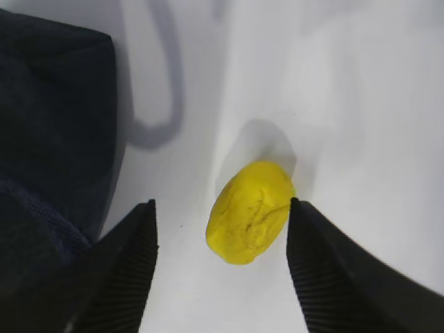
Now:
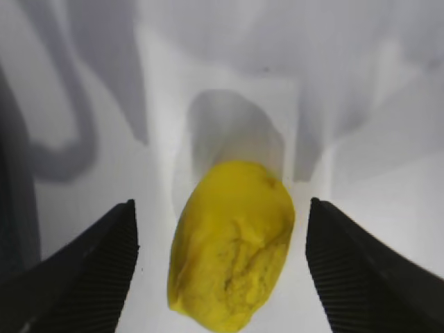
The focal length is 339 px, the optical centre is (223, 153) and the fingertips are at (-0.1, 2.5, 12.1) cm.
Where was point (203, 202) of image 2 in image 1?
[245, 176]
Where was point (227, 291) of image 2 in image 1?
[247, 231]
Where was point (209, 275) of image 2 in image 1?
[239, 219]
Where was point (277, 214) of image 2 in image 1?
[286, 194]
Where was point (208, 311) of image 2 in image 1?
[232, 242]
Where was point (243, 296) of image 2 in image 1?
[255, 238]
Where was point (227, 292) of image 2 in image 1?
[247, 232]
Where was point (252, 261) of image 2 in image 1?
[266, 217]
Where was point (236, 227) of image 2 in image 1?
[261, 194]
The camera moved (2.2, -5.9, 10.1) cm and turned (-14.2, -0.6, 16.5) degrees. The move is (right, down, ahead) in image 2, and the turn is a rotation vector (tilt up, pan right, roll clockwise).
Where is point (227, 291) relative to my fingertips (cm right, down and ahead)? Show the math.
Same point in image 1: (247, 231)
Lens distortion: small
Corrected for the turn = (247, 231) rotated by (14.2, 0.6, -16.5) degrees = (259, 137)
Parallax in y = 137 − 291 = -154 px
Pixels from centre = 137 − 153 = -16 px
Depth = (focal length × move down − pixels from centre × move ahead) ÷ parallax = (339 × (-5.9) − (-16) × 10.1) ÷ (-154) = (-2000.1 − (-161.6)) ÷ (-154) = -1838.5 ÷ (-154) = 11.9 cm
Right of the camera = (x − centre x) × depth ÷ focal length = (227 − 223) × 11.9 ÷ 339 = 0.1 cm
Down from the camera = (y − centre y) × depth ÷ focal length = (291 − 153) × 11.9 ÷ 339 = 4.8 cm
Offset = (right, down, depth) − fingertips = (0.1, 4.8, 11.9) − (-0.1, 2.5, 12.1) = (0.2, 2.3, -0.2) cm
Would closing now pinch that exact spot? no
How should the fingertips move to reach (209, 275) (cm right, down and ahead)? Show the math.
Same point in image 1: (239, 219)
Lens distortion: small
Corrected for the turn = (239, 219) rotated by (14.2, 0.6, -16.5) degrees = (248, 128)
Parallax in y = 128 − 275 = -147 px
Pixels from centre = 128 − 153 = -25 px
Depth = (focal length × move down − pixels from centre × move ahead) ÷ parallax = (339 × (-5.9) − (-25) × 10.1) ÷ (-147) = (-2000.1 − (-252.5)) ÷ (-147) = -1747.6 ÷ (-147) = 11.9 cm
Right of the camera = (x − centre x) × depth ÷ focal length = (209 − 223) × 11.9 ÷ 339 = -0.5 cm
Down from the camera = (y − centre y) × depth ÷ focal length = (275 − 153) × 11.9 ÷ 339 = 4.3 cm
Offset = (right, down, depth) − fingertips = (-0.5, 4.3, 11.9) − (-0.1, 2.5, 12.1) = (-0.4, 1.8, -0.2) cm
Would closing now pinch that exact spot? maybe
